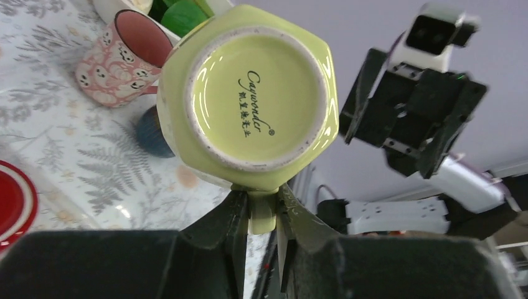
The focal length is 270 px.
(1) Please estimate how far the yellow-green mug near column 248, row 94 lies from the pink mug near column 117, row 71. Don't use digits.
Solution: Three hundred twenty-one millimetres.
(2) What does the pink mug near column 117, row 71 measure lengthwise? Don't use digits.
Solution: One hundred thirty-six millimetres.
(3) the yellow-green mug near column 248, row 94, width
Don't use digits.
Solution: Sixty-three millimetres.
